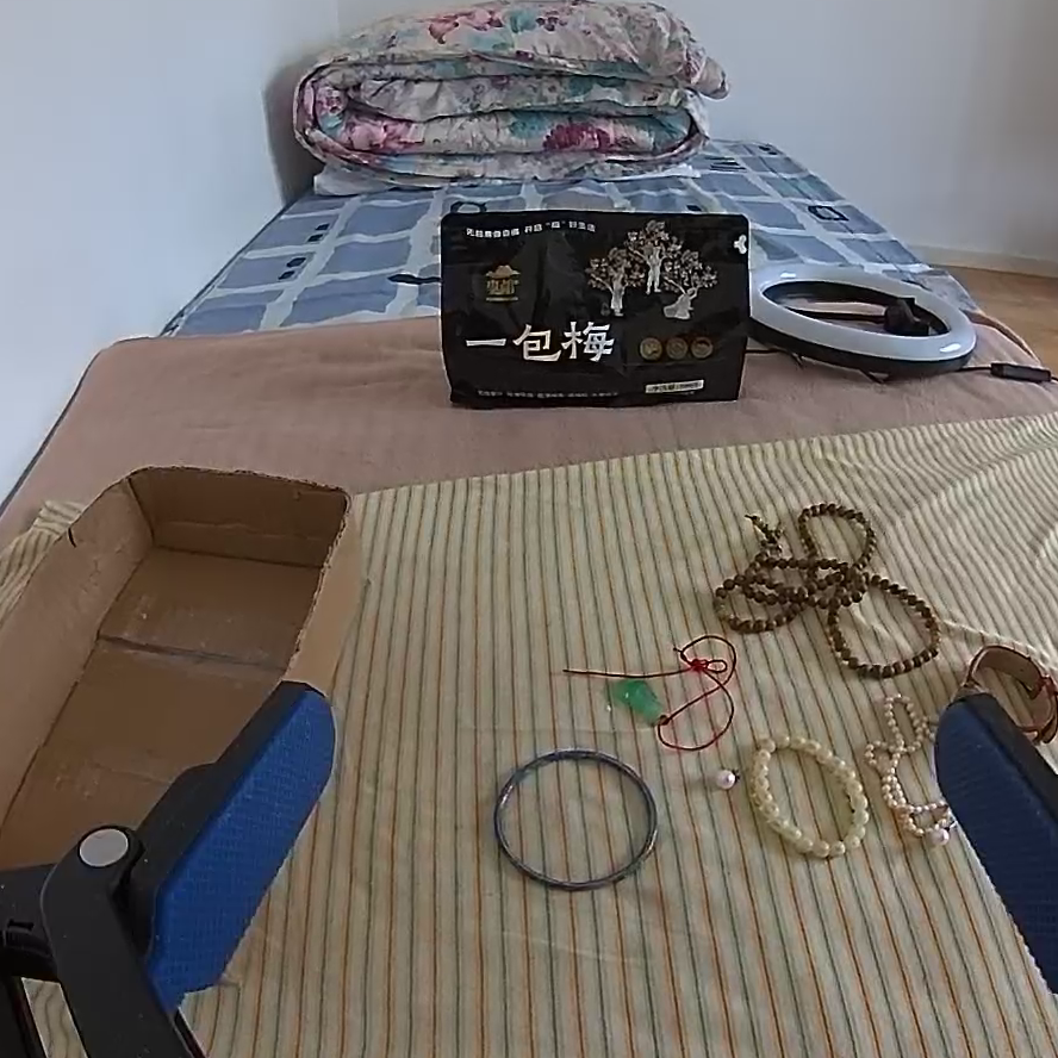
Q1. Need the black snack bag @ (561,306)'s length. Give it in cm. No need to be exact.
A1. Estimated 23 centimetres.

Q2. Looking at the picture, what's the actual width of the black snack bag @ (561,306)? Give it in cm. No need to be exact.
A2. My estimate is 15 centimetres.

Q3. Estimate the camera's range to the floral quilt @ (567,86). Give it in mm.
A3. It's 1109 millimetres away.

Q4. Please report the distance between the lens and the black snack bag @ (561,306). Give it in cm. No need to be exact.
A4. Looks like 54 centimetres.

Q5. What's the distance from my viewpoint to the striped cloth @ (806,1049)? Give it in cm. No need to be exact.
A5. Around 22 centimetres.

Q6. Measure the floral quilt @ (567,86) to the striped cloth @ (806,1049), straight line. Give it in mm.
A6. 1273 millimetres or so.

